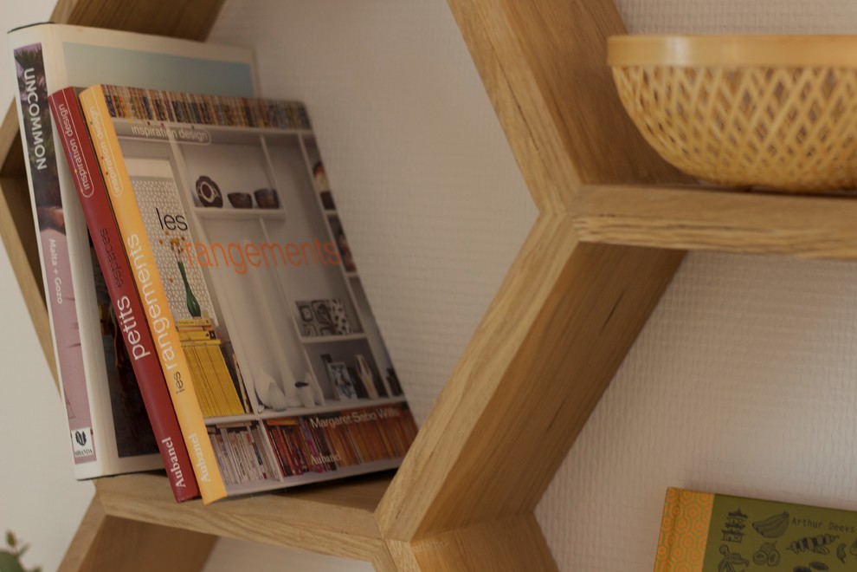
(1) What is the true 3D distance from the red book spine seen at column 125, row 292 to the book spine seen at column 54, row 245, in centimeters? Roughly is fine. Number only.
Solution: 6
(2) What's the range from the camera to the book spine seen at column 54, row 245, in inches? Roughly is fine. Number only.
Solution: 34
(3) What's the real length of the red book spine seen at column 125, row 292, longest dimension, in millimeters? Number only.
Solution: 233
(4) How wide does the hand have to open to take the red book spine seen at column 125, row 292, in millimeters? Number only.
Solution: 14
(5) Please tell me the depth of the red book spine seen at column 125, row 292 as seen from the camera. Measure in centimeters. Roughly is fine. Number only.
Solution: 82
